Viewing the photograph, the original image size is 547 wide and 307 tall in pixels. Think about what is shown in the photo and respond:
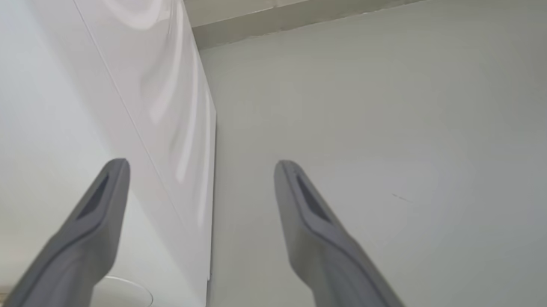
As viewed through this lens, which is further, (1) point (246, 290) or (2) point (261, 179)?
(2) point (261, 179)

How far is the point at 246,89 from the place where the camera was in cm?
88.8

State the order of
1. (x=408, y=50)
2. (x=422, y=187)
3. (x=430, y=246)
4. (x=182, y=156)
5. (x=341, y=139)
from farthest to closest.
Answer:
1. (x=408, y=50)
2. (x=341, y=139)
3. (x=422, y=187)
4. (x=430, y=246)
5. (x=182, y=156)

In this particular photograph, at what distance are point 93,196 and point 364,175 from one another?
59.8 cm

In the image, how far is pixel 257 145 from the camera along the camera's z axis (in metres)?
0.738

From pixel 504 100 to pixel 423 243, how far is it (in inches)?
13.99

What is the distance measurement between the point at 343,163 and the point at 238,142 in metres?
0.206

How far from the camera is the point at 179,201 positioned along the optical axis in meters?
0.431

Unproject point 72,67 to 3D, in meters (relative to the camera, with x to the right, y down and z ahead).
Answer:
(-0.138, -0.060, 0.230)

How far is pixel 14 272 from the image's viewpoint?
38.3 centimetres

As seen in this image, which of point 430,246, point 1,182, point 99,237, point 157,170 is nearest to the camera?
point 99,237

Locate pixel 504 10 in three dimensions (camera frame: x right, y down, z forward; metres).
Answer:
(0.537, -0.341, 0.975)

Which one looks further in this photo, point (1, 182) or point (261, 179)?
point (261, 179)

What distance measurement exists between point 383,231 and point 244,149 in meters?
0.290

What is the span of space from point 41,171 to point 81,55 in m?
0.111

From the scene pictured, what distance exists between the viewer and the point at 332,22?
106.7 centimetres

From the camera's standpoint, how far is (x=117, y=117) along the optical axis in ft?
0.958

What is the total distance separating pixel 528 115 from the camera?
2.317 ft

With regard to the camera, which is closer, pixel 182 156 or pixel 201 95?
pixel 182 156

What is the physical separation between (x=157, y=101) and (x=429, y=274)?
0.403 metres

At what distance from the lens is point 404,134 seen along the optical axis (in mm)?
712

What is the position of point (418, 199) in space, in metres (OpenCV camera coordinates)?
(0.209, 0.067, 0.607)

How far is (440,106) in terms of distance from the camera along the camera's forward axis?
754 millimetres
